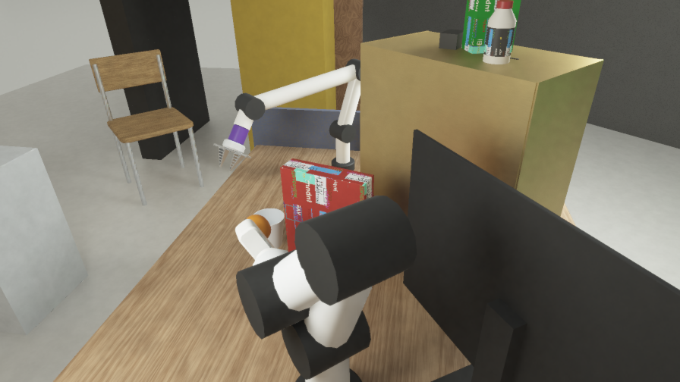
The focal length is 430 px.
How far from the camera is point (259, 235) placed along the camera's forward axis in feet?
2.435

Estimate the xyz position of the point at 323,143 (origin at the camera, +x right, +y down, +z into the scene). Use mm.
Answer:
(-68, -198, 1810)

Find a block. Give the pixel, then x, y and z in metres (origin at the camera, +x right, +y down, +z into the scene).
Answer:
[451,39], at (0.257, -0.350, 1.004)

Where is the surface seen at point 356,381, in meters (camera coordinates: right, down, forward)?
(0.031, 0.358, 0.815)

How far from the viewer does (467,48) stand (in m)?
0.992

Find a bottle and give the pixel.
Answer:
(500,34)

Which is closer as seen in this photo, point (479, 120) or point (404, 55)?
point (479, 120)

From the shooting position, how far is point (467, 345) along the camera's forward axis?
30.43 inches

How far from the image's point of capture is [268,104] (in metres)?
1.358

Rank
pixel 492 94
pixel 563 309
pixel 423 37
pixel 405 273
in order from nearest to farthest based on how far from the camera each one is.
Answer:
1. pixel 563 309
2. pixel 492 94
3. pixel 405 273
4. pixel 423 37

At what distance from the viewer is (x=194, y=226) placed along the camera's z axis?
133.9cm

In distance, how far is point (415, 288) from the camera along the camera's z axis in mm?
909

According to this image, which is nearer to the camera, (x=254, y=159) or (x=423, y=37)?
(x=423, y=37)

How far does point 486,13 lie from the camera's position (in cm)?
93.0

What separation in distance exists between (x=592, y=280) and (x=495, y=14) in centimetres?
57.6

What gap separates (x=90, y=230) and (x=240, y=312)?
1947 mm

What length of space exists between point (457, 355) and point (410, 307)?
160 millimetres

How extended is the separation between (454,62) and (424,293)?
48.1 centimetres

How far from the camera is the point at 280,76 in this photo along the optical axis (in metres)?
2.630
